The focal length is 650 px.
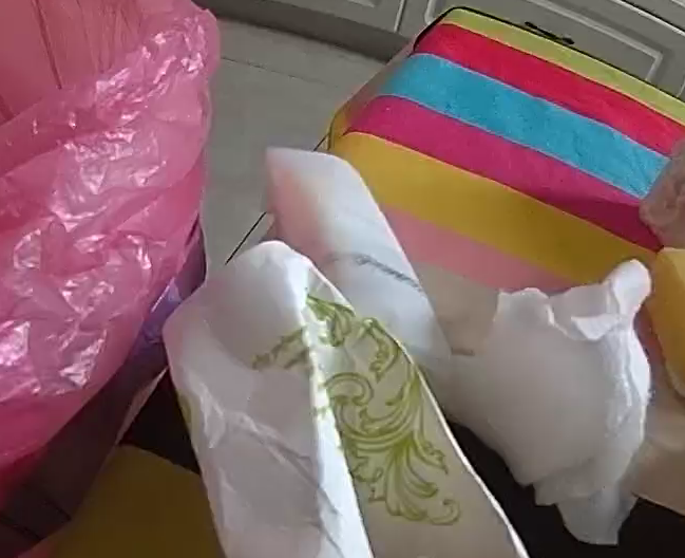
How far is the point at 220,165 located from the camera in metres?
1.307

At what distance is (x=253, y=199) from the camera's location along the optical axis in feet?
4.090

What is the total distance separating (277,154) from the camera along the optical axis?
216 mm

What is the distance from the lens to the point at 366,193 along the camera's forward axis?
0.683ft

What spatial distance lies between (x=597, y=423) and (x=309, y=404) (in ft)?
0.244

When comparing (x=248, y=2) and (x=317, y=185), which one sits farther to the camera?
(x=248, y=2)

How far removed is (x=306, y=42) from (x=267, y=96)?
1.157 feet

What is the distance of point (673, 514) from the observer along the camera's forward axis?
17.4 cm

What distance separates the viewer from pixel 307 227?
0.187 metres

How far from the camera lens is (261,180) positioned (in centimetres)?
128.9

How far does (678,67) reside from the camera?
57.33 inches

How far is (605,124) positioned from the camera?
0.353 meters

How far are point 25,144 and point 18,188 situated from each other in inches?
0.43

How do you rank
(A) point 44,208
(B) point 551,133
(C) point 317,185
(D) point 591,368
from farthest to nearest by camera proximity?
(B) point 551,133, (C) point 317,185, (D) point 591,368, (A) point 44,208

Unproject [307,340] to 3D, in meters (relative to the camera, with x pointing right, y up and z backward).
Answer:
(-0.006, -0.011, -0.121)

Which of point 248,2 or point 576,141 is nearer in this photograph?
point 576,141

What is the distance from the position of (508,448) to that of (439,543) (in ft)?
0.151

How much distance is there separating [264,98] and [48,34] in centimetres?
135.2

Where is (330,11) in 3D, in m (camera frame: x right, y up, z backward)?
(-0.029, 0.755, -1.716)

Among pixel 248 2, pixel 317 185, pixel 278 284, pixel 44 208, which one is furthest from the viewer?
pixel 248 2

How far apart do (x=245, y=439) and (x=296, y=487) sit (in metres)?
0.013

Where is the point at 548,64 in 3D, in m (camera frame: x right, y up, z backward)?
(0.132, 0.145, -0.398)

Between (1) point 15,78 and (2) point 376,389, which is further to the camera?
(1) point 15,78
